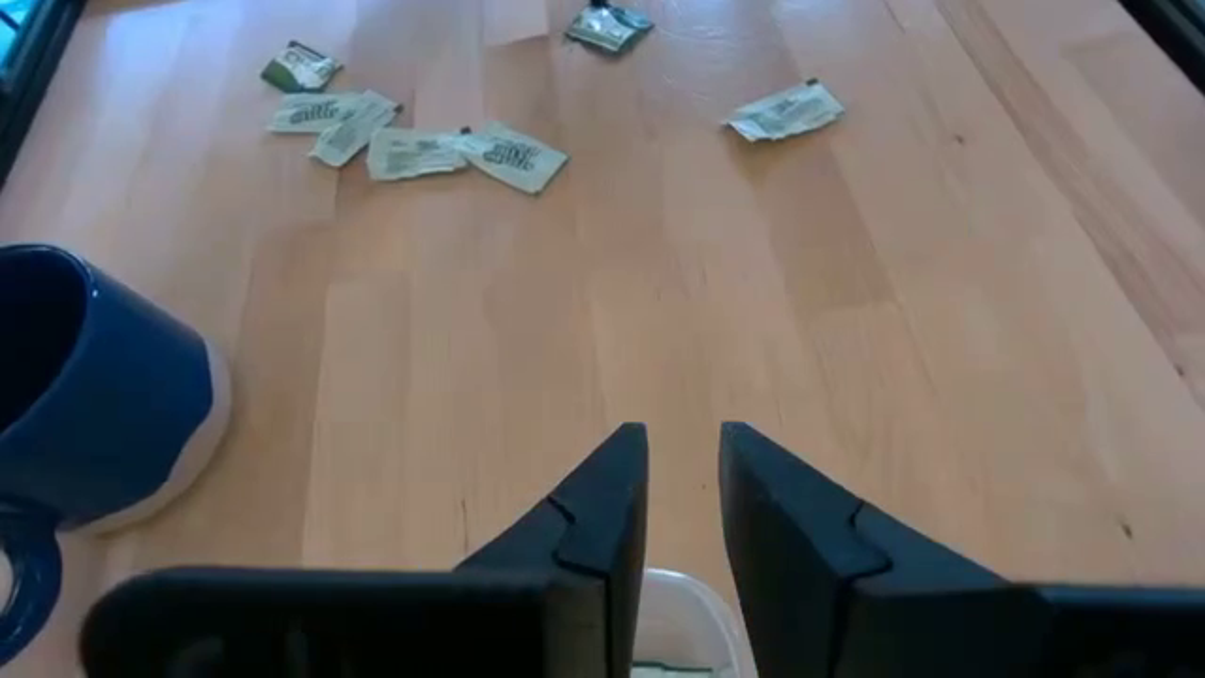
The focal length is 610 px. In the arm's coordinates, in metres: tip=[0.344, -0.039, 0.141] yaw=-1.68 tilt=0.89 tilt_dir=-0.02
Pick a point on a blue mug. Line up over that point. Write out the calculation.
Blue mug: at (115, 379)
Where the gripper would land: (679, 590)
Offset right in the image ≈ -0.218 m
Offset up in the image ≈ 0.074 m
Image right, in the arm's axes = (cos(yaw), sin(yaw)) = (cos(-1.68), sin(-1.68)) = (-0.109, -0.994)
Image up, in the arm's axes = (-sin(yaw), cos(yaw)) = (0.994, -0.109)
Move = offset right × image right + offset up × image up = -0.218 × (-0.109, -0.994) + 0.074 × (0.994, -0.109) = (0.097, 0.209) m
Target = tip + move = (0.344, -0.039) + (0.097, 0.209) = (0.441, 0.170) m
Distance to move = √(0.097² + 0.209²) = 0.230 m
Already lined up (within 0.02 m)? 0.230 ≥ 0.02, so no
